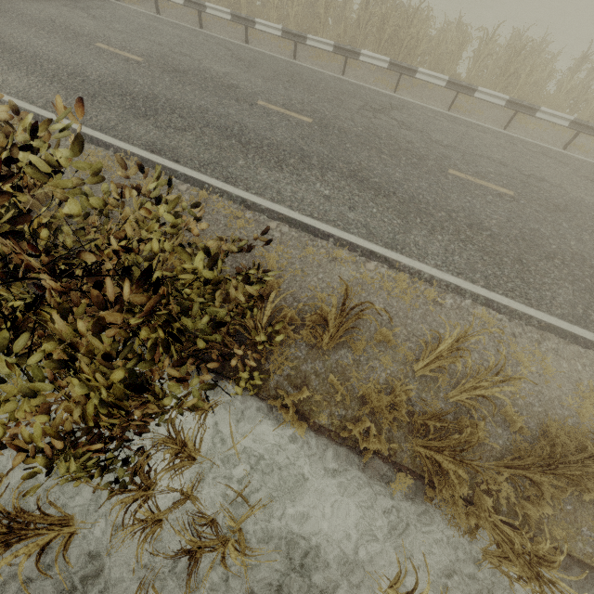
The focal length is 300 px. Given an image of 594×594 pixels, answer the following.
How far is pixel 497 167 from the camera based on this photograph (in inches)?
334

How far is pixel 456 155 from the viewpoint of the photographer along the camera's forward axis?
8.56 m

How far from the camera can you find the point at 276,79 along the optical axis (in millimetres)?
9773

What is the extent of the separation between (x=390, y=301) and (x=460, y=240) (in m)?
2.46

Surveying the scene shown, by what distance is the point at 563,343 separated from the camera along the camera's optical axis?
5.86 meters

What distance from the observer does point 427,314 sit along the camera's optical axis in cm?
589

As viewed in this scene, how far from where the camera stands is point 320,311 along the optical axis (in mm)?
5484

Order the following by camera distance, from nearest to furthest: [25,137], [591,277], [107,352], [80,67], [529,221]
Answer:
1. [107,352]
2. [25,137]
3. [591,277]
4. [529,221]
5. [80,67]

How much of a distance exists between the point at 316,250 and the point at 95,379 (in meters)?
5.02

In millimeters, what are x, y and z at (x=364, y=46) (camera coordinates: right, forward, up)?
(2843, 12547, 10567)

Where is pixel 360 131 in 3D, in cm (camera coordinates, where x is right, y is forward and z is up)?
(185, 864, 482)

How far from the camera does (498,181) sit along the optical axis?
8.10m

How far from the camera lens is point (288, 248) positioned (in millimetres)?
6375

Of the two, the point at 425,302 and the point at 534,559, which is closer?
the point at 534,559

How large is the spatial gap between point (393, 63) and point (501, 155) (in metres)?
4.71

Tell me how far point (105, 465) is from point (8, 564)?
1520mm

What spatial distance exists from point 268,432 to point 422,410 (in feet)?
8.37

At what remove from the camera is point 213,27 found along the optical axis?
39.6 ft

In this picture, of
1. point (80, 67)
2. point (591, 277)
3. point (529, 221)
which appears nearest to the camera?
point (591, 277)

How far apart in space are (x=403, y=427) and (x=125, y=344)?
4174 millimetres

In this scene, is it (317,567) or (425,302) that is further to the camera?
(425,302)

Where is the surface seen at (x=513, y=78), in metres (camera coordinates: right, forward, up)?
(8.41, 11.52, 8.48)

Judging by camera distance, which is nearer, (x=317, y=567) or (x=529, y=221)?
(x=317, y=567)
